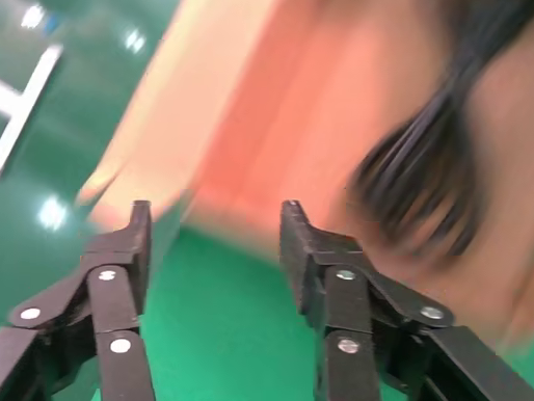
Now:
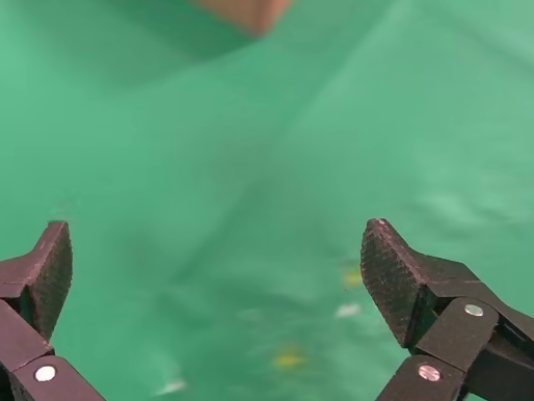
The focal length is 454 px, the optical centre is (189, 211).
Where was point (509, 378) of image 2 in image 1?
on the gripper
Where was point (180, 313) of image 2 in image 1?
out of view
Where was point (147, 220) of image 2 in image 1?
out of view
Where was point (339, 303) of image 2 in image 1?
out of view
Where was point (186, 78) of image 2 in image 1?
hidden
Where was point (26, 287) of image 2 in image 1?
on the gripper
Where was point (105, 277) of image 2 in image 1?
out of view
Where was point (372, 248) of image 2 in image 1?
on the gripper
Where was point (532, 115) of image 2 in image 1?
out of view
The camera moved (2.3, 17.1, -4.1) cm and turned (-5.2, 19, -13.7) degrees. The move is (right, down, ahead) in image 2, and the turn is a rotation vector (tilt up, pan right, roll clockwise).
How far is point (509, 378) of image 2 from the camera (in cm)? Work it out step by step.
Match in image 1: it moves with the camera, so can't triangulate
Depth by eye ≈ 9.8 cm
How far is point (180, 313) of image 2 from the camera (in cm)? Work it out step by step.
Match in image 1: out of view, so can't triangulate
Depth by eye ≈ 27.8 cm
